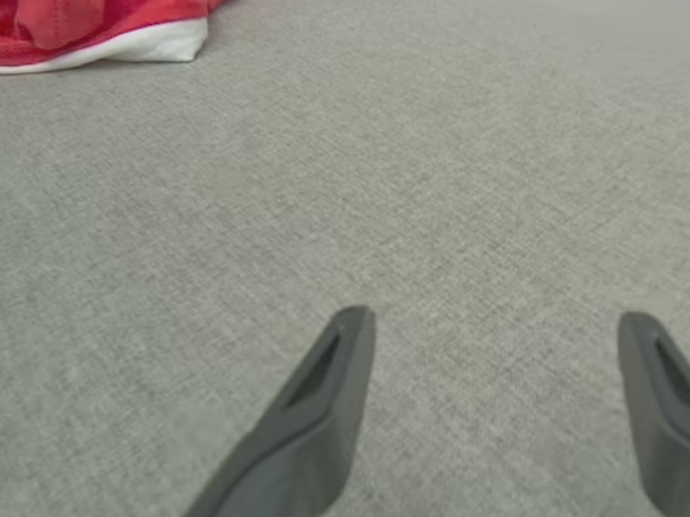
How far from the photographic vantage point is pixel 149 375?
0.153m

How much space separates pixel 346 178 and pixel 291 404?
126mm

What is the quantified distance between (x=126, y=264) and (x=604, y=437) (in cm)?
13.4

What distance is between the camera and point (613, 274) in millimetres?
156

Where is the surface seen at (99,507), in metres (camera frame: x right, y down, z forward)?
(-0.046, 0.048, 0.130)

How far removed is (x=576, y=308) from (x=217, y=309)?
0.089 m

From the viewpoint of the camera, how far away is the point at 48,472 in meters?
0.138

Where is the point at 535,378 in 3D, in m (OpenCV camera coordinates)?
(0.042, 0.027, 0.133)

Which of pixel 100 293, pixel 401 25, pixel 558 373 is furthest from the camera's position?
pixel 401 25

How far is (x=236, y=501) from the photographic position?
0.074 m

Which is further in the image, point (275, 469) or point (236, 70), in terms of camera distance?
point (236, 70)

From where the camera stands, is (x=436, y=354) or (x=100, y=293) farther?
(x=100, y=293)

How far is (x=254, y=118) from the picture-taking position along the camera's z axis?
24.5 cm

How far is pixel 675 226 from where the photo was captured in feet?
0.551

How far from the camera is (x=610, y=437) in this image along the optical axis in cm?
11.8

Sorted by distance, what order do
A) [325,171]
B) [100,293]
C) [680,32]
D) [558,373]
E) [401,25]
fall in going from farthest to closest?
[680,32], [401,25], [325,171], [100,293], [558,373]

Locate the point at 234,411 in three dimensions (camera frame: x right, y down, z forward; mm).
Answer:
(-23, 33, 141)

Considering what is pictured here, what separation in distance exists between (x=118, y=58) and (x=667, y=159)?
8.94 inches

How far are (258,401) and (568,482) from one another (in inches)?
2.70

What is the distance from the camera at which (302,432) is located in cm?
8.3

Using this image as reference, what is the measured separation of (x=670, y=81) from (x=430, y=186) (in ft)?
0.470

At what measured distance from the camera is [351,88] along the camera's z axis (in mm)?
259

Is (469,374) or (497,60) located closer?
(469,374)
